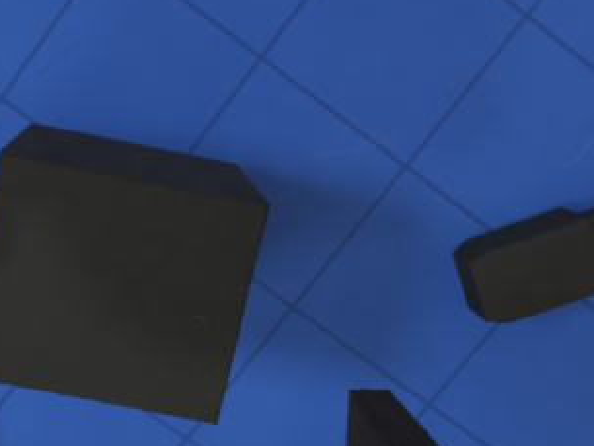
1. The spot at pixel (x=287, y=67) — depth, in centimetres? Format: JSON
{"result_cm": 25}
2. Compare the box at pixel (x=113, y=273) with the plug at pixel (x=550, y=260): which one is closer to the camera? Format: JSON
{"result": "box"}
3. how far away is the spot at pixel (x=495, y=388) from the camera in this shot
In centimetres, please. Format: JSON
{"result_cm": 29}
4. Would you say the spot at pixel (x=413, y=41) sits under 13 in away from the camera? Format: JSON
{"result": true}
